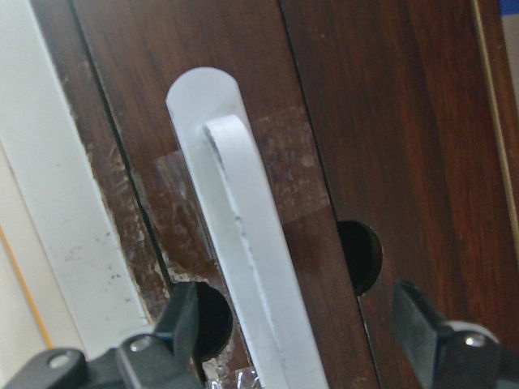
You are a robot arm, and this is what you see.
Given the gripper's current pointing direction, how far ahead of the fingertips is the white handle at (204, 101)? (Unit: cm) 0.8cm
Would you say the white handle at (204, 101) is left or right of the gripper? left
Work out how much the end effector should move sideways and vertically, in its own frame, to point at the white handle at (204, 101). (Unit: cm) left: 3.6cm; up: 7.5cm
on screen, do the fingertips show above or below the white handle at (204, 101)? below
